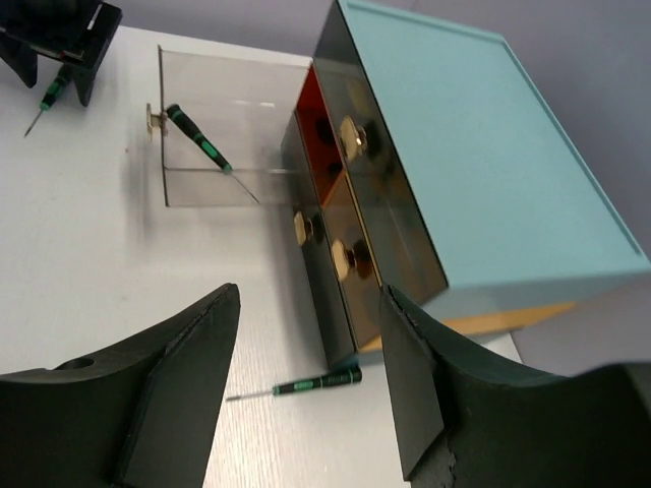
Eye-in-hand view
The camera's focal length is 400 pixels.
Input: In this image, is the cabinet at <478, 151> over 0.1 m away from the camera?
Output: yep
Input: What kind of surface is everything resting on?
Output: Everything is on a plain white surface.
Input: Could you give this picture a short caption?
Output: Screwdrivers around a small drawer cabinet
Input: If you measured straight from point <552, 100> to the cabinet at <478, 151> with a ruler, what would you get?
Output: roughly 0.240 m
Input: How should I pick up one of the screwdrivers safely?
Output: Grip it by the handle and keep the pointed tip facing away from you.
Input: Kindly provide the distance between point <370, 271> and point <107, 437>.
Output: roughly 0.300 m
